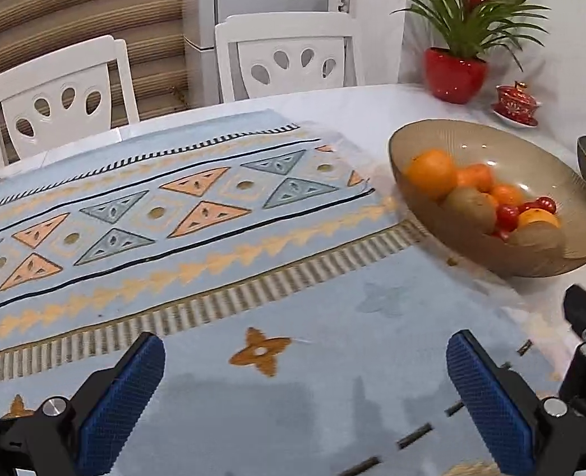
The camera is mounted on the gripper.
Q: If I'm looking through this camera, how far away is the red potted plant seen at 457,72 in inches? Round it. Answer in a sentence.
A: By my estimate, the red potted plant seen at 457,72 is 25 inches from the camera.
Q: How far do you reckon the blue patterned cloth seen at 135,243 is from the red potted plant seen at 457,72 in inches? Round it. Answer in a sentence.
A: The actual distance between the blue patterned cloth seen at 135,243 and the red potted plant seen at 457,72 is close to 27 inches.
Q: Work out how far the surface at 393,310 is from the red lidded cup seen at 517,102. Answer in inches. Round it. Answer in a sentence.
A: distance from the surface at 393,310 to the red lidded cup seen at 517,102 is roughly 24 inches
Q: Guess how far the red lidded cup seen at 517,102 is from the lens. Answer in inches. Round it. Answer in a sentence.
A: The red lidded cup seen at 517,102 has a depth from the camera of 22 inches.
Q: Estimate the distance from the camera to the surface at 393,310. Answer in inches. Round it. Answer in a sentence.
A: The distance from the camera to the surface at 393,310 is 10 inches.
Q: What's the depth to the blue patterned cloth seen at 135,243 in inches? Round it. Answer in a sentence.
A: The z-distance from the camera to the blue patterned cloth seen at 135,243 is 12 inches.
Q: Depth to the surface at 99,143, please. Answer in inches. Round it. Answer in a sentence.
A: From the lens, the surface at 99,143 is about 20 inches away.
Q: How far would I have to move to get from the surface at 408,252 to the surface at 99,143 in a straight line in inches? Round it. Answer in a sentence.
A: The surface at 99,143 lies at a distance from the surface at 408,252 of about 20 inches.
